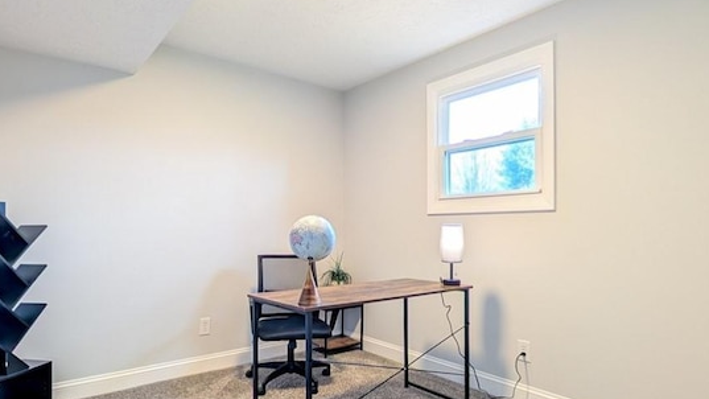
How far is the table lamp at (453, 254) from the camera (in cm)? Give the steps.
Edge pixels: (451, 223), (451, 286)
Actual size ≈ 38.5 cm
Size in pixels = 286 - 223 = 63 px
Focal length ≈ 420 px
Depth = focal length × actual size / size in pixels = 420 × 38.5 / 63 = 256.7 cm
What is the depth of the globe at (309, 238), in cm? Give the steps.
Edge pixels: (288, 238), (336, 238)
Actual size ≈ 22.9 cm
Size in pixels = 336 - 288 = 48 px
Depth = focal length × actual size / size in pixels = 420 × 22.9 / 48 = 200.4 cm
